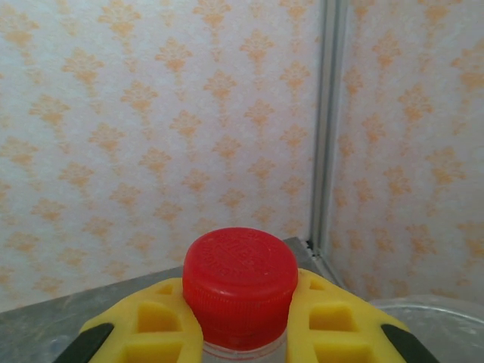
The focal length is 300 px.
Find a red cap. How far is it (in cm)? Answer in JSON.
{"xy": [239, 270], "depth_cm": 7.6}
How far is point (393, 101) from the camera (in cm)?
42.7
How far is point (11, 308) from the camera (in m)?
0.637
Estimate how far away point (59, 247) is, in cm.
60.4
